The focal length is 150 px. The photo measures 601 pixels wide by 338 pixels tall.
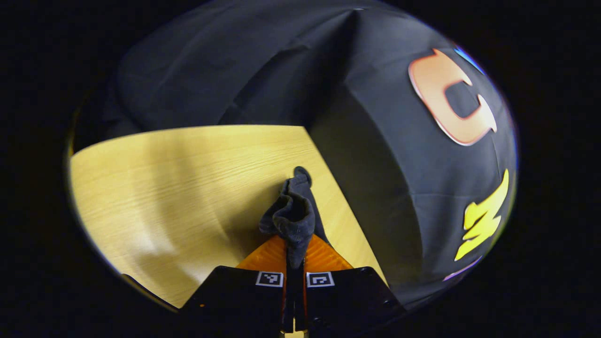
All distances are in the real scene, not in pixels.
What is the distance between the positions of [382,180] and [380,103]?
0.200 meters

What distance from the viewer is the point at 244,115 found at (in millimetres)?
446

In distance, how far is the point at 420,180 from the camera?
0.258m

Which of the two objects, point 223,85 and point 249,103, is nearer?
point 223,85

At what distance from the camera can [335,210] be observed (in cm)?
33.0

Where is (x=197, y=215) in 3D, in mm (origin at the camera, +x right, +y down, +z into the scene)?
(-103, 51, 117)

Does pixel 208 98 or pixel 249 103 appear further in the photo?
pixel 249 103

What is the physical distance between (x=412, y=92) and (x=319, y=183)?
32.4cm

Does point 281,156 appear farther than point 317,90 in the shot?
No

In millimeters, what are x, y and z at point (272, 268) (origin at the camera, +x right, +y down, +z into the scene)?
(-17, 70, 73)

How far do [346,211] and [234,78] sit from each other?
52.9 cm

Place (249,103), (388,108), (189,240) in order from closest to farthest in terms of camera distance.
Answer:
(189,240)
(388,108)
(249,103)

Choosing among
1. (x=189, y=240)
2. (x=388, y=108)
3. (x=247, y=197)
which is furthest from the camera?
(x=388, y=108)

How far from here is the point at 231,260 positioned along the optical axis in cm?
11.7

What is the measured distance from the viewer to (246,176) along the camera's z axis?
188 millimetres

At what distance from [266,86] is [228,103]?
0.455 ft

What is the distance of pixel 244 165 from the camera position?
0.195m

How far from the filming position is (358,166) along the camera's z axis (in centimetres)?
34.3

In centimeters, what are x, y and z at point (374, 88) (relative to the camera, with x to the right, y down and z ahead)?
(16.2, -20.3, 24.9)

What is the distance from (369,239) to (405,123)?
1.293ft

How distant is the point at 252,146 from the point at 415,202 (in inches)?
15.07

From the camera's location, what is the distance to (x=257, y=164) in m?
0.214

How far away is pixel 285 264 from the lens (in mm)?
79
